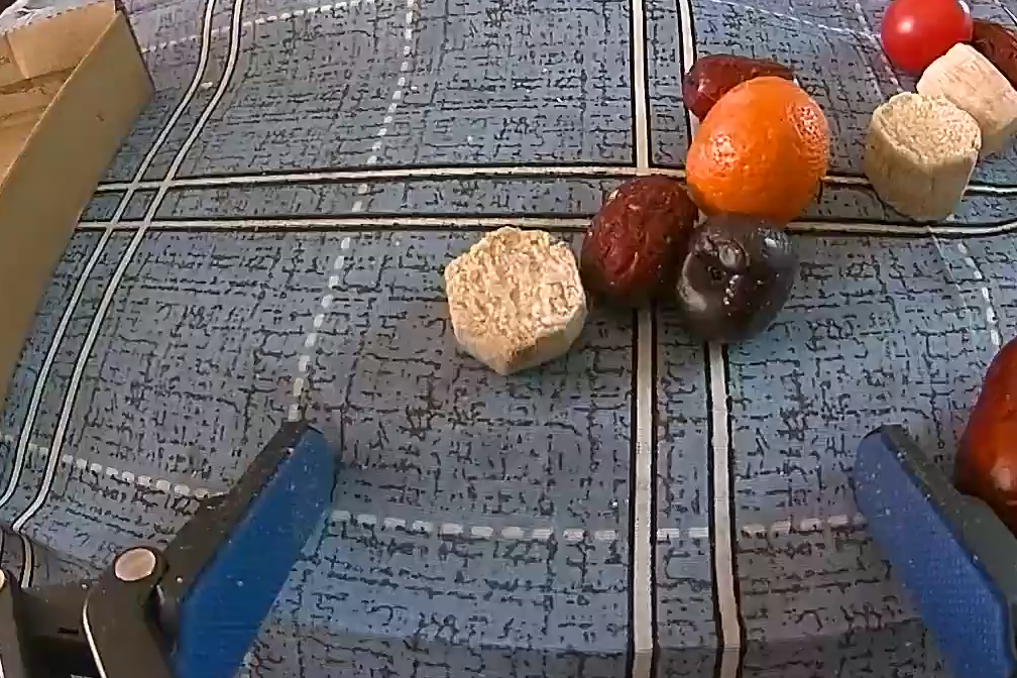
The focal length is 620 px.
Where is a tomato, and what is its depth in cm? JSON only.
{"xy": [924, 27], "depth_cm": 16.6}
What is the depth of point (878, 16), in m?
0.20
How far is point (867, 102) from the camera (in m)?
0.17
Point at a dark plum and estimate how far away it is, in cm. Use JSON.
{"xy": [736, 274], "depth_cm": 11.6}
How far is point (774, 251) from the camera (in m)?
0.12
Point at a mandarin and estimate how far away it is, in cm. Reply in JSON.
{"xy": [758, 161], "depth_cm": 12.3}
